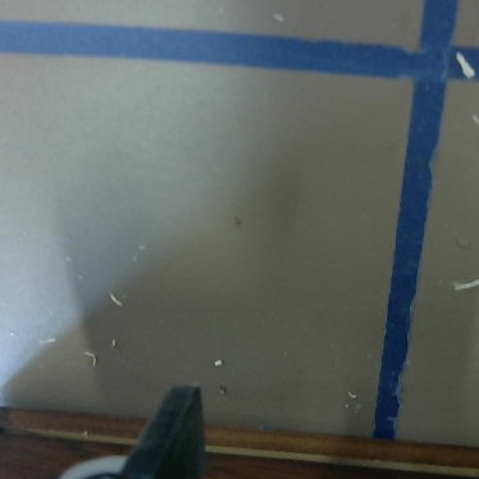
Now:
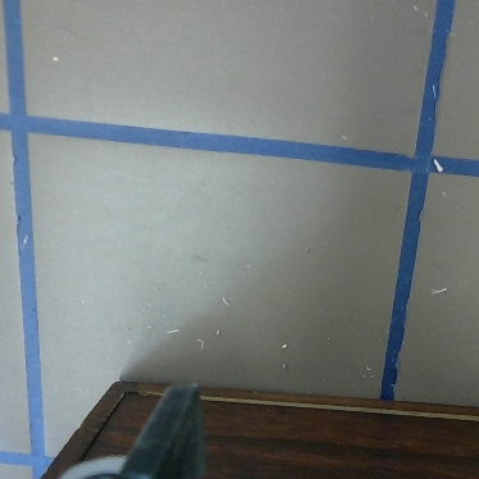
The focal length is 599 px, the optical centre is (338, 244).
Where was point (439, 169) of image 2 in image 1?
[468, 73]
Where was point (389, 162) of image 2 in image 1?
[370, 60]
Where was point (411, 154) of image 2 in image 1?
[413, 45]
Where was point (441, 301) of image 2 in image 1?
[469, 302]
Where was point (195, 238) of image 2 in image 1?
[48, 205]
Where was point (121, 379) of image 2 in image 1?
out of view
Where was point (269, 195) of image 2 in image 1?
[157, 129]
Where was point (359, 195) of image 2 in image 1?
[316, 125]
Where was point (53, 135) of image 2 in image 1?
out of view
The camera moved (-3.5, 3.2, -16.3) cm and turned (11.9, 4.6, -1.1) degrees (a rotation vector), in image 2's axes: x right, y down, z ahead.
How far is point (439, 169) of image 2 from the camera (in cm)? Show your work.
Same point in image 1: (468, 73)
Lens distortion: small
Corrected for the turn = (468, 73) rotated by (-11.9, -4.6, 1.1) degrees = (416, 205)
Disparity in y = 205 − 169 = 36 px
Pixels from centre = 205 − 244 = -39 px
Depth = (focal length × move down − pixels from centre × move ahead) ÷ disparity = (599 × 3.2 − (-39) × (-16.3)) ÷ 36 = (1916.8 − 635.7) ÷ 36 = 1281.1 ÷ 36 = 35.6 cm
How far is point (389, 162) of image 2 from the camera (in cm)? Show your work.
Same point in image 1: (370, 60)
Lens distortion: small
Corrected for the turn = (370, 60) rotated by (-11.9, -4.6, 1.1) degrees = (324, 190)
Disparity in x = 324 − 389 = -65 px
Pixels from centre = 324 − 338 = -14 px
Depth = (focal length × move right − pixels from centre × move ahead) ÷ disparity = (599 × (-3.5) − (-14) × (-16.3)) ÷ (-65) = (-2096.5 − 228.2) ÷ (-65) = -2324.7 ÷ (-65) = 35.8 cm
